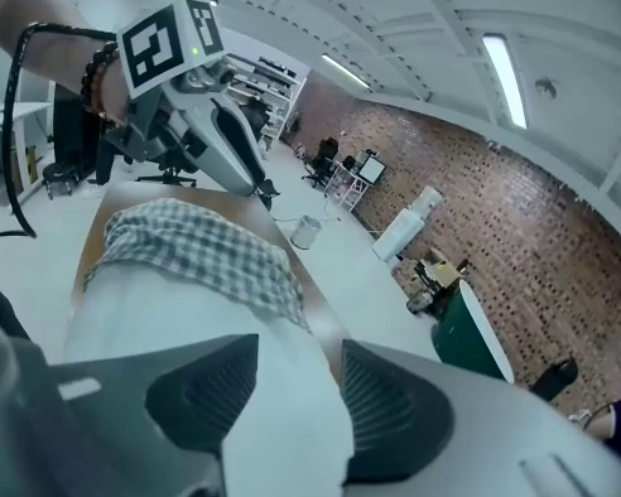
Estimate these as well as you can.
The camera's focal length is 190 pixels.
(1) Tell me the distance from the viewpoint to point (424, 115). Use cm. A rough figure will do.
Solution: roughly 292 cm
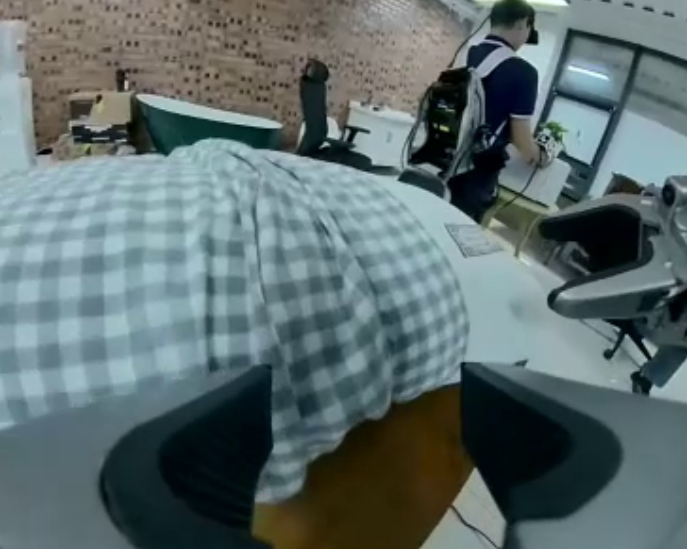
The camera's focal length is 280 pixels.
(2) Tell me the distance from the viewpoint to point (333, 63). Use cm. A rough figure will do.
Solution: roughly 281 cm
